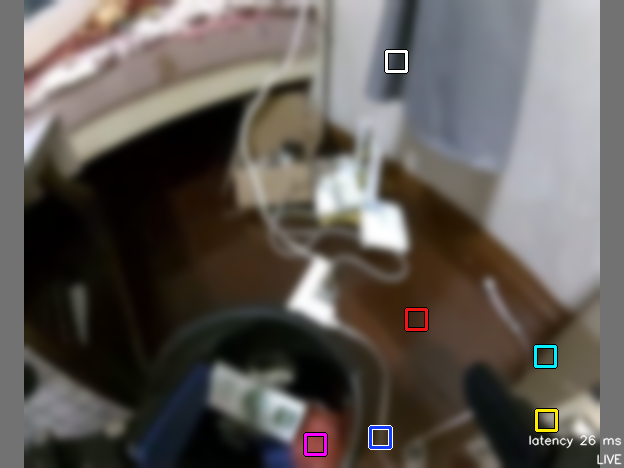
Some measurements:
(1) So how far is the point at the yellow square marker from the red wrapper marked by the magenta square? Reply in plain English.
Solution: Best guess: 28.5 cm.
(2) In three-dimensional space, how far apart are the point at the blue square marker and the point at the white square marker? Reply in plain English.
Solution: The distance is about 64.3 cm.
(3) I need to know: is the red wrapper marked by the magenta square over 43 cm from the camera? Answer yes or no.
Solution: No
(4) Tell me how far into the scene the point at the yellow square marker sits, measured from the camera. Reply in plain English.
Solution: The depth is 21.1 cm.
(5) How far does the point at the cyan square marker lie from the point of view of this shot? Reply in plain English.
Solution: Its depth is about 45.0 cm.
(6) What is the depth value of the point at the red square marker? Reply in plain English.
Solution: The depth is 57.6 cm.
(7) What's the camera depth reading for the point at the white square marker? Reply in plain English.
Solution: Roughly 47.0 cm.
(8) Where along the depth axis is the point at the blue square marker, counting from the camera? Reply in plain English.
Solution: 42.0 cm or so.
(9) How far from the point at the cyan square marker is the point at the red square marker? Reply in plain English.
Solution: Looks like 29.1 cm.
